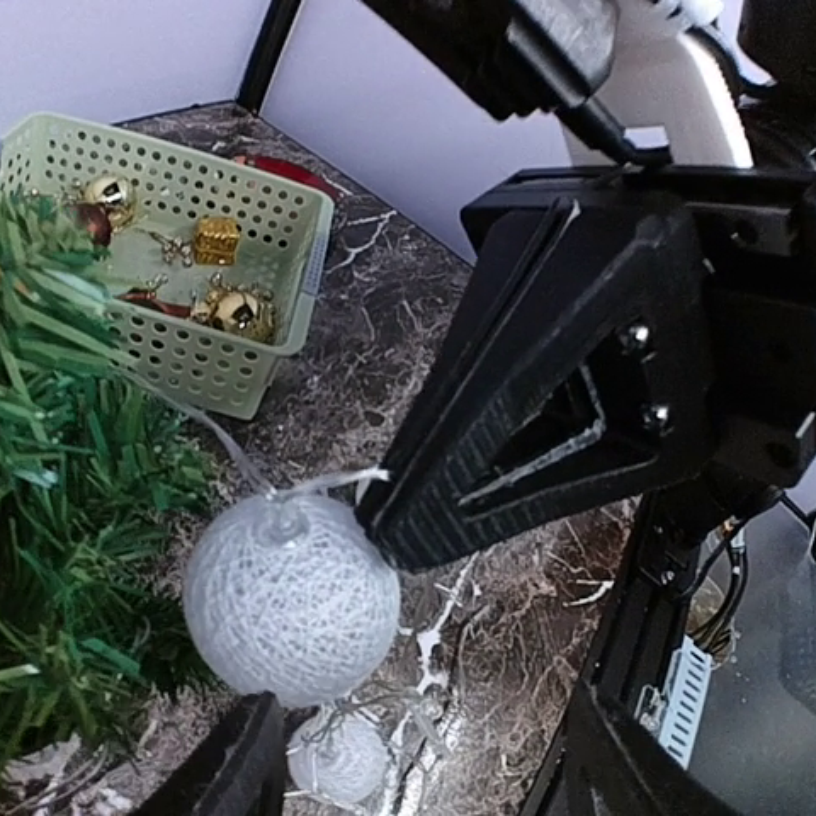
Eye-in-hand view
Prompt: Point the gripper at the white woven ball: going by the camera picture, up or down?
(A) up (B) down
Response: A

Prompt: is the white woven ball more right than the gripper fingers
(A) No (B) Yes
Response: A

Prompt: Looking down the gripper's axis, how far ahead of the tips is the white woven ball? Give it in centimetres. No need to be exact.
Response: 2 cm

